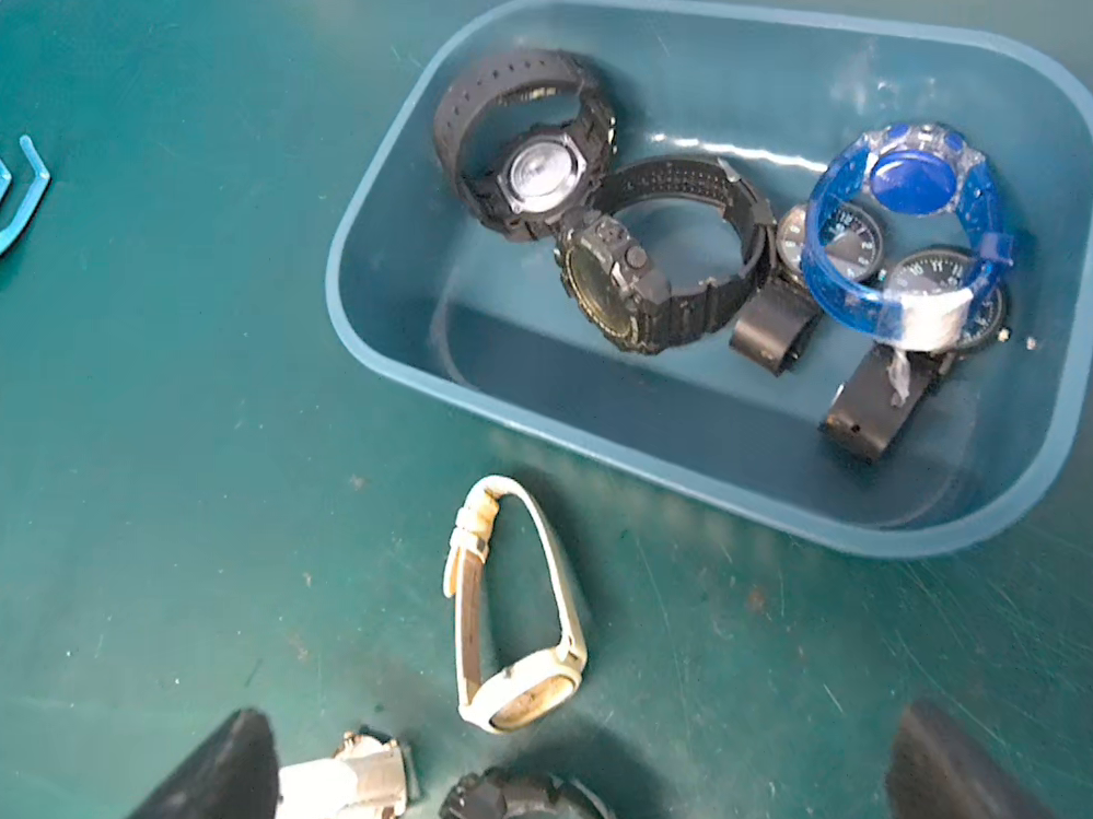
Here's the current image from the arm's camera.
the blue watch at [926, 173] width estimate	2.7 in
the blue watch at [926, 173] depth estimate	10.5 in
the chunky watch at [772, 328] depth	10.5 in
